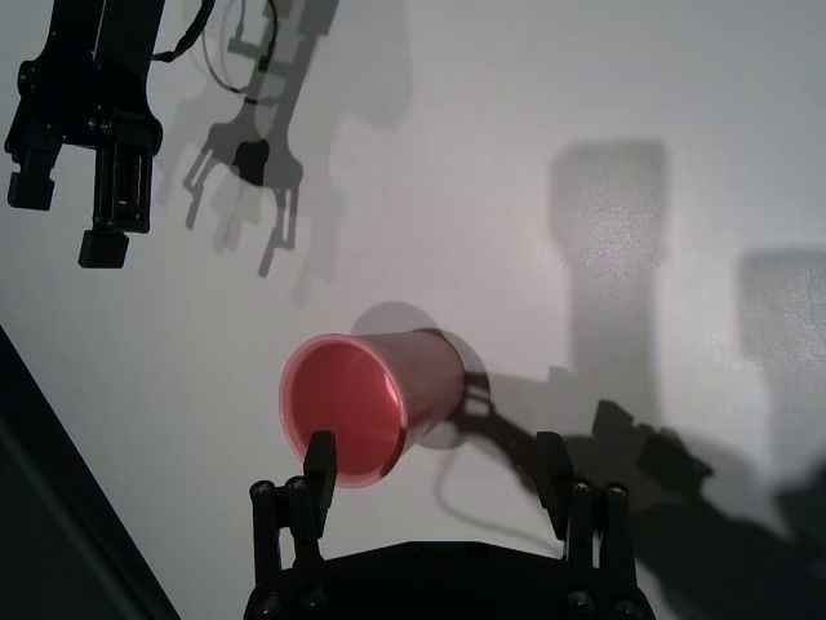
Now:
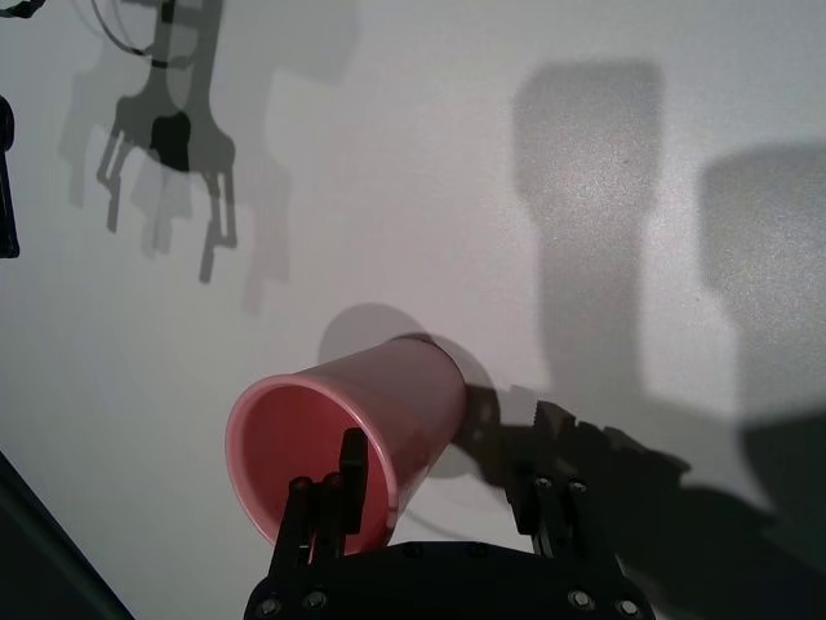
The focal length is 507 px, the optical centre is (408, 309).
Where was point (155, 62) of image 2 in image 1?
[247, 99]
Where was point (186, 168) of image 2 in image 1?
[260, 183]
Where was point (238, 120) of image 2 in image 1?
[308, 150]
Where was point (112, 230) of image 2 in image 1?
[189, 227]
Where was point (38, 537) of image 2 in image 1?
[54, 509]
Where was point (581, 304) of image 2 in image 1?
[561, 313]
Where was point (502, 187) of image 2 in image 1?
[509, 220]
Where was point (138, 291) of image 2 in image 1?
[204, 279]
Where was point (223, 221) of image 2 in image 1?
[285, 228]
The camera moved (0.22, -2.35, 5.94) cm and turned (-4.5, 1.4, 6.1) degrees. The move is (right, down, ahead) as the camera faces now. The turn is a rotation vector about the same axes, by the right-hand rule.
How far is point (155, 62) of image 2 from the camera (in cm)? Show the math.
Match in image 1: (247, 99)
Lens distortion: small
With the camera's turn undone = (247, 99) rotated by (4.5, -1.4, -6.1) degrees = (203, 69)
Parallax in x = 203 - 155 = 48 px
Pixels from centre = 203 - 408 = -205 px
Depth = (focal length * move right - pixels from centre * move ahead) / parallax = (507 * 0.22 - (-205) * 5.94) / 48 = (111.54 - (-1217.7)) / 48 = 1329.24 / 48 = 27.7 cm
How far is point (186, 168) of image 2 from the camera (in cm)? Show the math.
Match in image 1: (260, 183)
Lens distortion: small
With the camera's turn undone = (260, 183) rotated by (4.5, -1.4, -6.1) degrees = (228, 156)
Parallax in x = 228 - 186 = 42 px
Pixels from centre = 228 - 408 = -180 px
Depth = (focal length * move right - pixels from centre * move ahead) / parallax = (507 * 0.22 - (-180) * 5.94) / 42 = (111.54 - (-1069.2)) / 42 = 1180.74 / 42 = 28.1 cm
